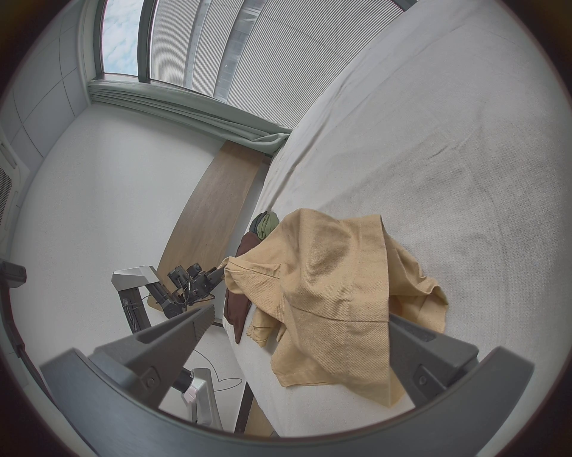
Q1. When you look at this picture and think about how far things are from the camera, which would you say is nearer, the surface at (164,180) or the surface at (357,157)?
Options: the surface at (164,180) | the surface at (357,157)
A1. the surface at (357,157)

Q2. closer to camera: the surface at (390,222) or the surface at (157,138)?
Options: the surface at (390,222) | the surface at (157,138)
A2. the surface at (390,222)

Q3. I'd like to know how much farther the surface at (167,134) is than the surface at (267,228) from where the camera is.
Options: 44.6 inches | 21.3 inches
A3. 21.3 inches

